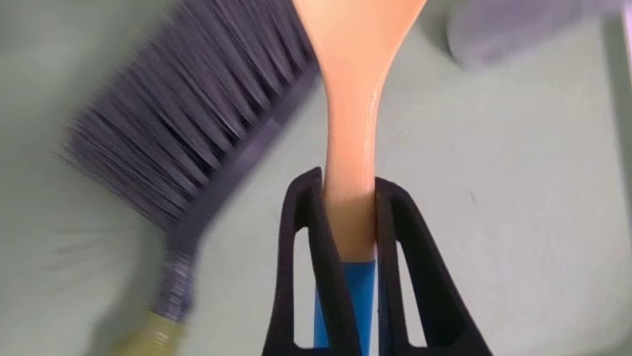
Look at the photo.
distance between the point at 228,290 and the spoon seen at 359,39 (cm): 17.7
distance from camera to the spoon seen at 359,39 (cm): 11.4
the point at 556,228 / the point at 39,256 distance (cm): 28.1
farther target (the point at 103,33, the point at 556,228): point at 556,228
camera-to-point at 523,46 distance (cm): 25.4
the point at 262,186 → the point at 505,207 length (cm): 14.0
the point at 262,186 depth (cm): 26.5
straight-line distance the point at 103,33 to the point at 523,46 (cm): 20.5
